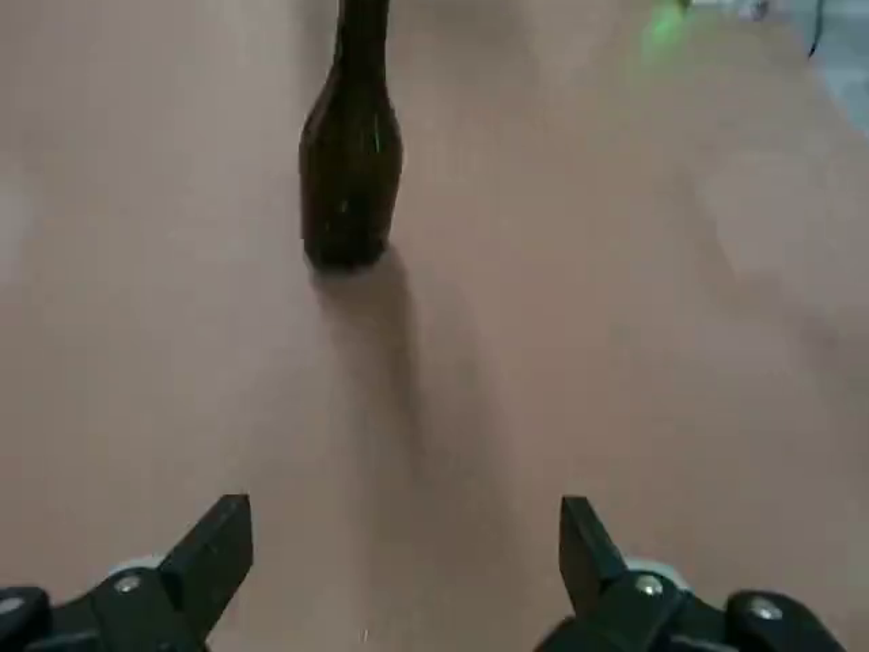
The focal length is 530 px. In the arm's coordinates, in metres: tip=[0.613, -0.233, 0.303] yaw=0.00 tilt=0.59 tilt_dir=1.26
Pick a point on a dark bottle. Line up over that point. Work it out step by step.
Dark bottle: pixel (350, 152)
Going straight down, the gripper lands at: (359, 548)
Gap right in the picture ≈ -0.030 m
Gap up in the picture ≈ 0.270 m
Picture right, in the arm's axes = (cos(yaw), sin(yaw)) = (cos(0.00), sin(0.00)) = (1.000, 0.000)
Picture up, in the arm's axes = (-sin(yaw), cos(yaw)) = (0.000, 1.000)
Move = gap right · picture right + gap up · picture up = -0.030 · (1.000, 0.000) + 0.270 · (0.000, 1.000) = (-0.030, 0.270) m
Target = tip + move = (0.613, -0.233) + (-0.030, 0.270) = (0.583, 0.037) m
Distance to move = √((-0.030)² + 0.270²) = 0.272 m
Lined up before moving (within 0.02 m)? 0.272 ≥ 0.02, so no
